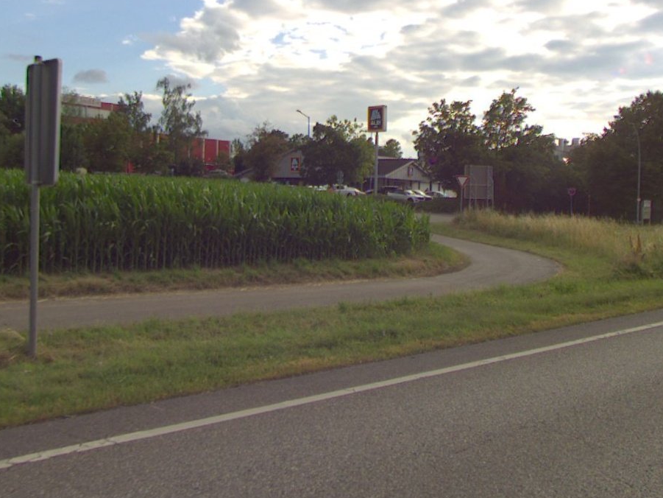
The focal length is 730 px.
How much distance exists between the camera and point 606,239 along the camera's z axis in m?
30.8

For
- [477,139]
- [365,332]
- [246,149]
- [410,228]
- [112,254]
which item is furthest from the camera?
[246,149]

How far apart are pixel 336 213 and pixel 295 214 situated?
151 centimetres

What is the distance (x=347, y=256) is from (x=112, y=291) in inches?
353

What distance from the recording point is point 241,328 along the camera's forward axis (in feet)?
32.6

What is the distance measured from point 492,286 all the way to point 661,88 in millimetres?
56848

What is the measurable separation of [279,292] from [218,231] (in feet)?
8.02

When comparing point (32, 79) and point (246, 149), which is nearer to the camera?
point (32, 79)

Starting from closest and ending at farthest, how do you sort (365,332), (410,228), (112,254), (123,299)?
(365,332), (123,299), (112,254), (410,228)

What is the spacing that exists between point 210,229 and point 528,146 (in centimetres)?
6435

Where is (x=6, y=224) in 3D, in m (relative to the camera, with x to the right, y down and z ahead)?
(-6.33, -0.46, 13.93)

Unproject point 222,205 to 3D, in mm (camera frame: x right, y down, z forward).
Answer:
(-2571, -1001, 17071)

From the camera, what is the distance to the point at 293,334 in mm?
8931

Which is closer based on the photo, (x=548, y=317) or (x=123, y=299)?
(x=548, y=317)

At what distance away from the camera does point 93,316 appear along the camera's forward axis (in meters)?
11.2

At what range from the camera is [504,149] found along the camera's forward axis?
76.4 m

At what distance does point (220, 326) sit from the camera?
1050cm

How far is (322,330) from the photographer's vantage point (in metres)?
9.29

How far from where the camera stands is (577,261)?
24053 millimetres

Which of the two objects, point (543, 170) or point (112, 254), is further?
point (543, 170)

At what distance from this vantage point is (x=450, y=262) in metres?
23.8

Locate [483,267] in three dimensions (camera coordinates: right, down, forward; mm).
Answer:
(4642, 524, 22713)

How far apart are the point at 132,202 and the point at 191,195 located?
5.23 ft
